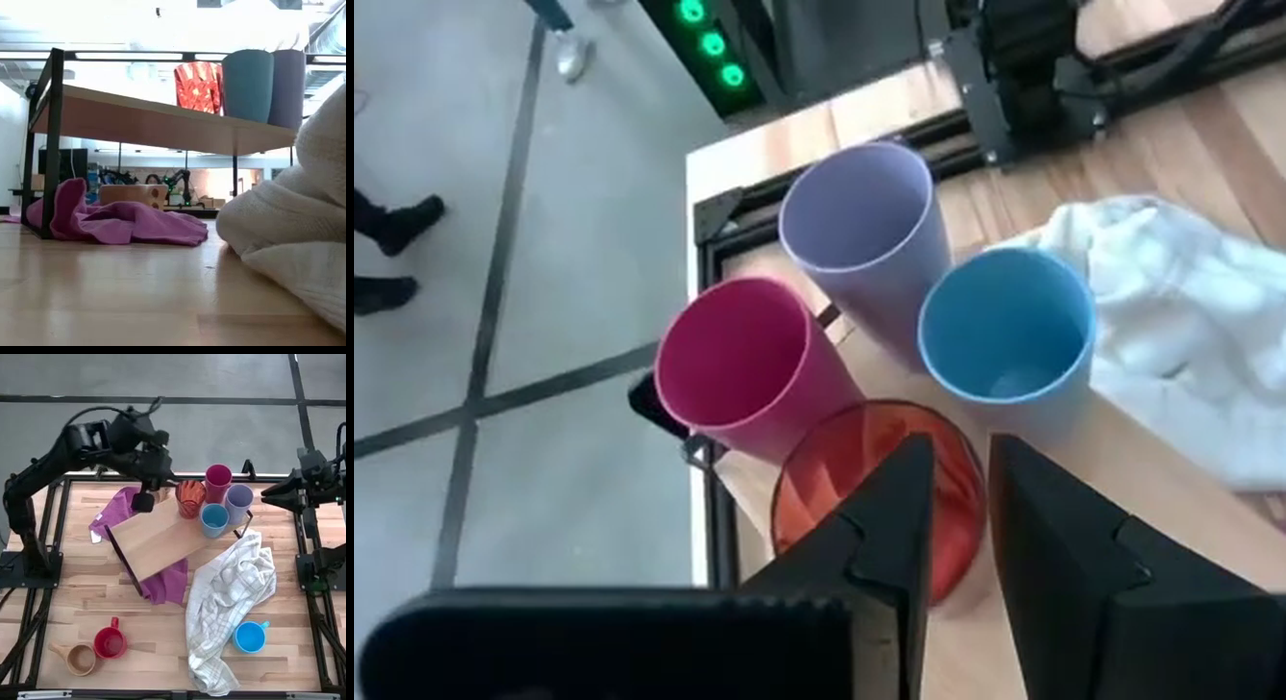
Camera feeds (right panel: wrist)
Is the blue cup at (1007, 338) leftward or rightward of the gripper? Right
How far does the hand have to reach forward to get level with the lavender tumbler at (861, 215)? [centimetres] 23 centimetres
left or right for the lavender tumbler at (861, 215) Left
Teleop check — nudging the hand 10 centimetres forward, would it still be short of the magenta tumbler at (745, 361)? Yes
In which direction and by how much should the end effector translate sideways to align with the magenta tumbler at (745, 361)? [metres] 0.10 metres to the left
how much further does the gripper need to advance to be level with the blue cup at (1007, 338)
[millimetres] 227 millimetres
